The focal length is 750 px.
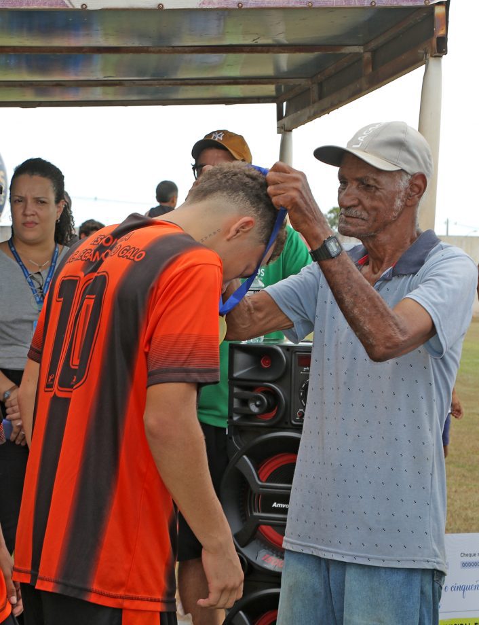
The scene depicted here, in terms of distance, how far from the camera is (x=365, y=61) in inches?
140

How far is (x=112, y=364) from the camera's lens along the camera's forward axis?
146 centimetres

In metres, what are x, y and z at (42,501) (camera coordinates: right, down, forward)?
(-0.40, 0.38, 1.53)

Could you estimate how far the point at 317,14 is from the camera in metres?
3.10

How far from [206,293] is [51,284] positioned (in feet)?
1.42

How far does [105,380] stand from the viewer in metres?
1.46

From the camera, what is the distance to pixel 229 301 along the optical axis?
2082 mm

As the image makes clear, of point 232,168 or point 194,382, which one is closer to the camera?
point 194,382

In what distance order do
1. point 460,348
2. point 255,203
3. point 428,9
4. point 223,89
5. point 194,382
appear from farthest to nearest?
1. point 223,89
2. point 428,9
3. point 460,348
4. point 255,203
5. point 194,382

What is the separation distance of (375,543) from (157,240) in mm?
962

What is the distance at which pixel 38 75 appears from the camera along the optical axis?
13.2 ft

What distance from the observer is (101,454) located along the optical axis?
4.78ft

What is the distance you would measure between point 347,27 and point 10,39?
4.89 feet

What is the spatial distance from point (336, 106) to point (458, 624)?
2531 mm

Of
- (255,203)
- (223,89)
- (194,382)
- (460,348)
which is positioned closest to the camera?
(194,382)

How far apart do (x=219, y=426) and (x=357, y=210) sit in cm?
130

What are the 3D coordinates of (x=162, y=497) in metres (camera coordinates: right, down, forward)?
(-0.15, 0.37, 1.50)

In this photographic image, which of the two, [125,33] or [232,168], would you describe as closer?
[232,168]

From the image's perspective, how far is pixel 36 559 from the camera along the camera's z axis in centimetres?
154

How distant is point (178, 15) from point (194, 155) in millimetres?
582

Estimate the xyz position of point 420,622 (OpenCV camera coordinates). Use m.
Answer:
(0.46, 0.78, 1.89)

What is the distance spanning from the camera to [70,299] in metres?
1.57
